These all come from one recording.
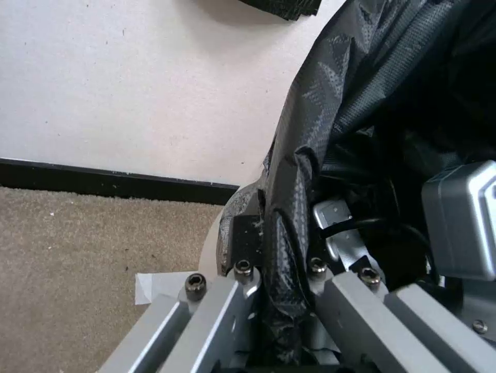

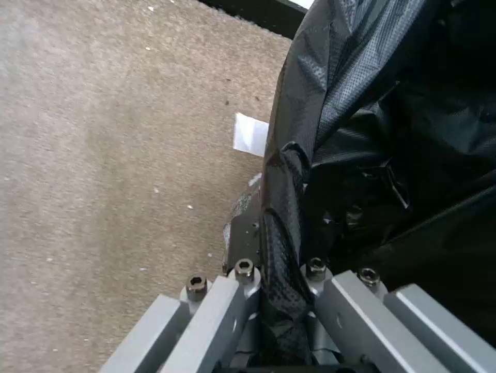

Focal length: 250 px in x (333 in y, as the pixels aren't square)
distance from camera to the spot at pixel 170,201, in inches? 13.6
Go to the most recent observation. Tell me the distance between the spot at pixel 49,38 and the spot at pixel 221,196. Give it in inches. 11.8
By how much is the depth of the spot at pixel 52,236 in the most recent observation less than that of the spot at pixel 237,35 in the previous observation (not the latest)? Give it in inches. 3.4
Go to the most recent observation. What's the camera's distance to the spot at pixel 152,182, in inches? 13.6
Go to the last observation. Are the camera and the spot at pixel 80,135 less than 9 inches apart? No
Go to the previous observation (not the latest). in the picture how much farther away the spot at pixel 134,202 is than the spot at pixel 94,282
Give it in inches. 5.1
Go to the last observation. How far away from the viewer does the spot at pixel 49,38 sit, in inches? 14.0
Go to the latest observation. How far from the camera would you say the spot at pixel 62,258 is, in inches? 11.5
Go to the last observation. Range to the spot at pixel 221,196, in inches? 14.5
